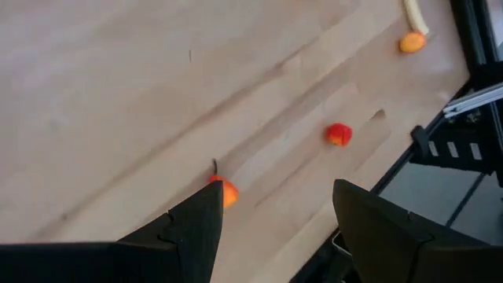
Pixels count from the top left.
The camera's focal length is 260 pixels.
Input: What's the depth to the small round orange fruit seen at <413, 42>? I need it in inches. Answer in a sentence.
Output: The depth of the small round orange fruit seen at <413, 42> is 14.7 inches.
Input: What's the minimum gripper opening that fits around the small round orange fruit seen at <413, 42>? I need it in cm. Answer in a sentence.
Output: Side to side, the width of the small round orange fruit seen at <413, 42> is about 3.9 centimeters.
